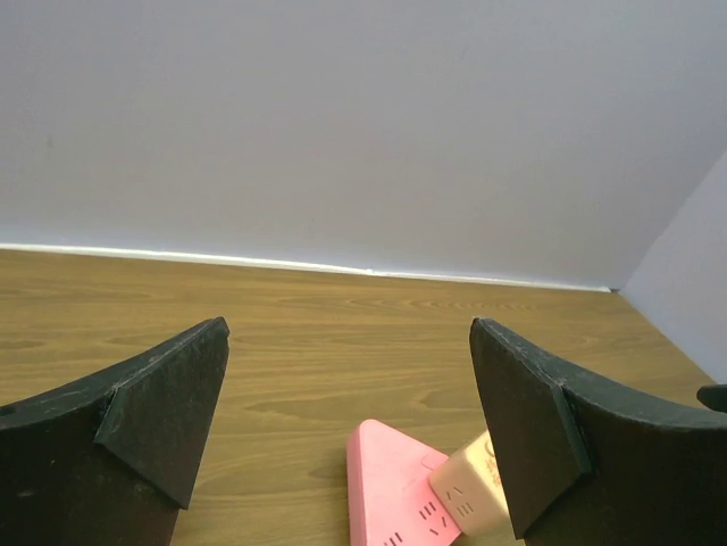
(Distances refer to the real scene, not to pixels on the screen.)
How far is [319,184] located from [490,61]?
10.28 inches

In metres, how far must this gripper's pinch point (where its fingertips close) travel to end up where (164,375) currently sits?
0.062

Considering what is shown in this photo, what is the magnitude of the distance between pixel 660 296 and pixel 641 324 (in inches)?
3.47

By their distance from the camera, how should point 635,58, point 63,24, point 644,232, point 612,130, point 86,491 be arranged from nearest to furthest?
point 86,491 → point 63,24 → point 635,58 → point 612,130 → point 644,232

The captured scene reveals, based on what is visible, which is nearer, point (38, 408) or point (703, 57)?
point (38, 408)

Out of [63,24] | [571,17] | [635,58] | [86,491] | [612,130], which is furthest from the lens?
[612,130]

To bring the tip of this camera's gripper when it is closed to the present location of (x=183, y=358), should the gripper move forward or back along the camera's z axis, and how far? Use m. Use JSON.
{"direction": "back", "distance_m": 0.035}

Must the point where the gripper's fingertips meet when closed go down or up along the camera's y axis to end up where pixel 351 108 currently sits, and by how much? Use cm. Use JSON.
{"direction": "up", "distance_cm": 22.2}

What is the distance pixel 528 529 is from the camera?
4.04 inches

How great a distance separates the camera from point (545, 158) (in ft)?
2.165

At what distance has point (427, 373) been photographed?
53.0 centimetres

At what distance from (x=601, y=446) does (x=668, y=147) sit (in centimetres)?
82.1

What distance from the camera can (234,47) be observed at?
46.1 cm

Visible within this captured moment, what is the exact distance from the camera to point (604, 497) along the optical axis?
0.070m

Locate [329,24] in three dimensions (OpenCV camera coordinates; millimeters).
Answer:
(-39, -273, 472)

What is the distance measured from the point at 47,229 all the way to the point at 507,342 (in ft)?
1.909

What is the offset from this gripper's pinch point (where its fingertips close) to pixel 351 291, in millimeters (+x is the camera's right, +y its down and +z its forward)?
(-15, 1, 471)

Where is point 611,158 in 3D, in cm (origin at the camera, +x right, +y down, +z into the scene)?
(38.6, -19.0, 69.5)

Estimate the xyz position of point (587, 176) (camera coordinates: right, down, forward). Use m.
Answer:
(0.353, -0.163, 0.704)

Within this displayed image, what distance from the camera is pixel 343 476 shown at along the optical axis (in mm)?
393

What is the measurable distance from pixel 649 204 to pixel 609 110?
0.232 m

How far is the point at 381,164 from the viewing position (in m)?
0.591

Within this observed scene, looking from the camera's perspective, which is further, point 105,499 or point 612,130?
point 612,130

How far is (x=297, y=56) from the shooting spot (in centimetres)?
48.2

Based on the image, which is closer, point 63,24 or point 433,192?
point 63,24

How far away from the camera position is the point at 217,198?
0.556 metres

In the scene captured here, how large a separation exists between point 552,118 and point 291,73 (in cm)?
36.8
